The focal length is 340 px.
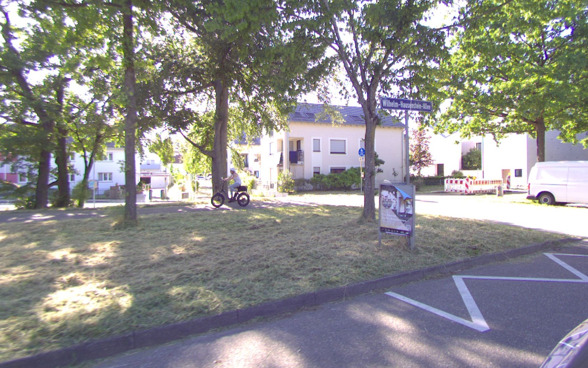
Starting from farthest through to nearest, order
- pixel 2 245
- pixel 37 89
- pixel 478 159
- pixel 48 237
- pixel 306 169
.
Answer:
pixel 478 159 → pixel 306 169 → pixel 37 89 → pixel 48 237 → pixel 2 245

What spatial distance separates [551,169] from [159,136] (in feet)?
78.6

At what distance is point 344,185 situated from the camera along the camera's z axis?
33.5m

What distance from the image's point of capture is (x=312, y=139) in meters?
35.6

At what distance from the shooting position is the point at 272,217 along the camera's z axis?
10.1 m

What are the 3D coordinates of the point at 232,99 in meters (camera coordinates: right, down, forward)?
(-3.88, -5.17, 21.54)

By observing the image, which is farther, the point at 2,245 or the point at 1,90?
the point at 1,90

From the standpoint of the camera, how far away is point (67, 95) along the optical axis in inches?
954

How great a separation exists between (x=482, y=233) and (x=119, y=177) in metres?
48.3

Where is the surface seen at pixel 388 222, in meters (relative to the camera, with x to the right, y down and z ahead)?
(1.75, 0.68, 6.38)

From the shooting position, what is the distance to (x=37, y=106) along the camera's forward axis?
17.6 meters

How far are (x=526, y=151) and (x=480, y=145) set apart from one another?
1497 centimetres

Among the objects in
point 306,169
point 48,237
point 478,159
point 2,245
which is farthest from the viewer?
point 478,159

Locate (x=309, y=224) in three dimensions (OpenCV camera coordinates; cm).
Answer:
(38, 94, 826)

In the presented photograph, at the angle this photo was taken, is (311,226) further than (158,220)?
No

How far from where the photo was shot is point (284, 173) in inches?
1275

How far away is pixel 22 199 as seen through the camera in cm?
1767

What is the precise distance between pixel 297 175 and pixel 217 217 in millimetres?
25709

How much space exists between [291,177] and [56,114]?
69.6ft

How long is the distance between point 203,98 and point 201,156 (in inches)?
241

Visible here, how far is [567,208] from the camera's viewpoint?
14.1 metres

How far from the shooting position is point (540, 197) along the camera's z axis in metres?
16.6

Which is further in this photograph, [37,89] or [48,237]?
[37,89]
